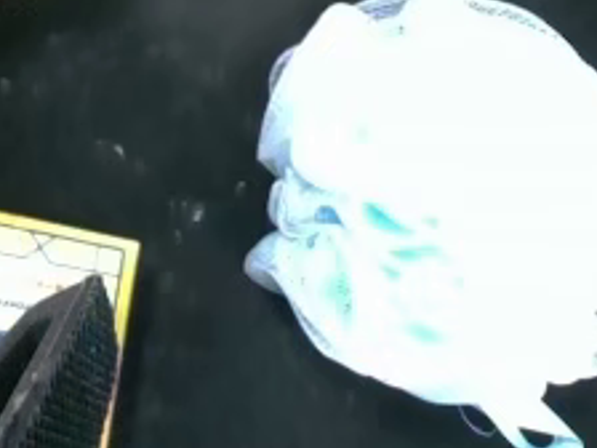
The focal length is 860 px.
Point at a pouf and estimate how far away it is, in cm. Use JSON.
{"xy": [457, 164], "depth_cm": 26.0}
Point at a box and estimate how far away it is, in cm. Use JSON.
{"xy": [17, 270], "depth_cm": 27.2}
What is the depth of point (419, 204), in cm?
25.6
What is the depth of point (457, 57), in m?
0.277
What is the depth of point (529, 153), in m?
0.269
